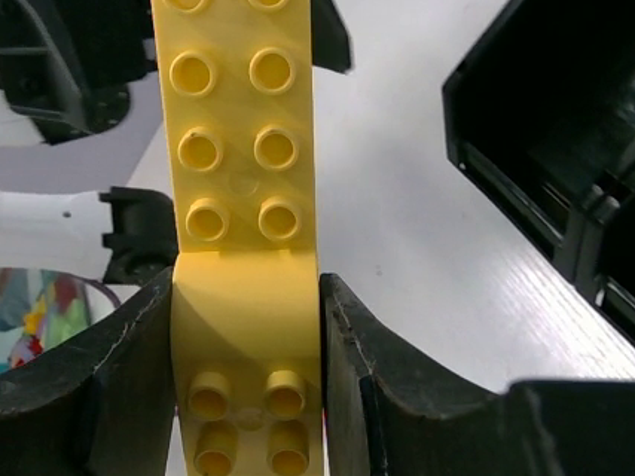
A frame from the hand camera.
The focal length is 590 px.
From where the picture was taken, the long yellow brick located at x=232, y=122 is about 121 millimeters away.
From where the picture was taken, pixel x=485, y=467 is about 40 millimeters away.
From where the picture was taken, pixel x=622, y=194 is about 264 millimeters away.
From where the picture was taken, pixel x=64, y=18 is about 221 millimeters away.
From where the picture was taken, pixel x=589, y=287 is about 305 millimeters away.
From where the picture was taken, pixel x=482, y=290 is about 394 millimeters away.
